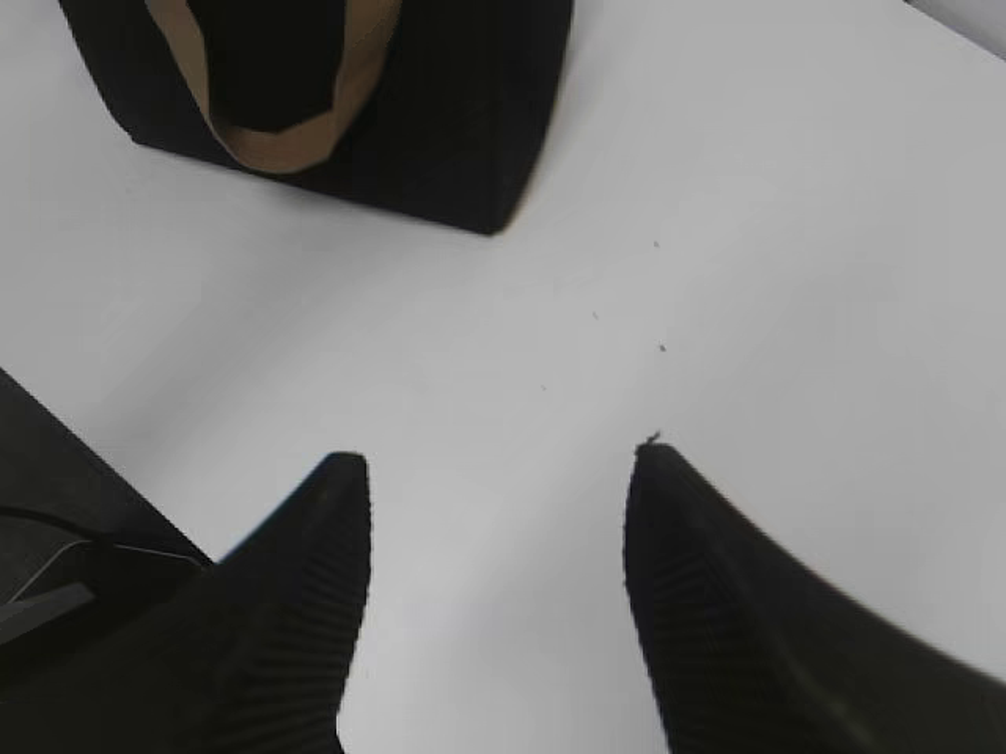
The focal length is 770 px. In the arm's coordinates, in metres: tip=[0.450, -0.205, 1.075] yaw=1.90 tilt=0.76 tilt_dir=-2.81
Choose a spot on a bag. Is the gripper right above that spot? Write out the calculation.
Bag: pixel (440, 128)
Spot straight below the gripper: (490, 584)
Error right in the image ≈ -0.024 m
Error up in the image ≈ 0.213 m
Image right, in the arm's axes = (cos(yaw), sin(yaw)) = (cos(1.90), sin(1.90)) = (-0.323, 0.946)
Image up, in the arm's axes = (-sin(yaw), cos(yaw)) = (-0.946, -0.323)
Move = error right * image right + error up * image up = -0.024 * (-0.323, 0.946) + 0.213 * (-0.946, -0.323) = (-0.194, -0.092) m
Goal = tip + move = (0.450, -0.205) + (-0.194, -0.092) = (0.256, -0.297) m
Length of the move = sqrt((-0.194)^2 + (-0.092)^2) = 0.215 m
Lined up (within 0.02 m)? 0.215 >= 0.02, so no
